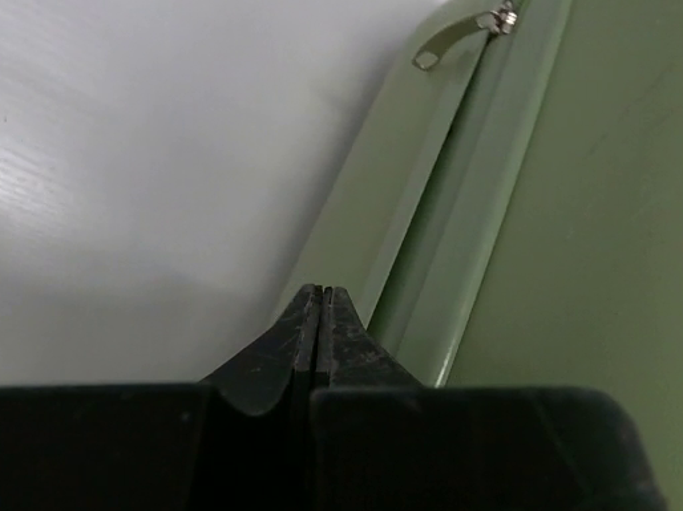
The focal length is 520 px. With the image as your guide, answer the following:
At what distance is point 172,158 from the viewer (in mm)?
232

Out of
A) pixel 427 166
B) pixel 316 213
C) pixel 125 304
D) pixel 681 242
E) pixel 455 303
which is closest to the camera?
pixel 681 242

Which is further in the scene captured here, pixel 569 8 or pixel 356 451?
pixel 569 8

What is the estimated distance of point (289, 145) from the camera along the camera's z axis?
265 millimetres

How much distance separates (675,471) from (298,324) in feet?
0.28

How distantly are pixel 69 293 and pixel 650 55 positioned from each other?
0.729ft

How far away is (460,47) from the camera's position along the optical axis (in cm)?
20.1

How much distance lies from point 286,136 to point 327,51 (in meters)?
0.05

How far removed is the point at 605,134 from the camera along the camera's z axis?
145 millimetres

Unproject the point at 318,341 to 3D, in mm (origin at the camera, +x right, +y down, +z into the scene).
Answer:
(-5, 17, 102)

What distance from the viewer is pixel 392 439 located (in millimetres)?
32

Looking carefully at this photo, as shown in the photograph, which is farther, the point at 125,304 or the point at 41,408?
the point at 125,304

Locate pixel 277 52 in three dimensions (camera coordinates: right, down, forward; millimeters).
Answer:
(-32, -102, 258)

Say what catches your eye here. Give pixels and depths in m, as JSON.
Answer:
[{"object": "shell", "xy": [607, 178], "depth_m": 0.140}]

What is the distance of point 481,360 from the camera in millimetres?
141

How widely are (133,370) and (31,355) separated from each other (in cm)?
4.0

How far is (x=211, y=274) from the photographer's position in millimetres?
245

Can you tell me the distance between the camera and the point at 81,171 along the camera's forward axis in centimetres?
21.1
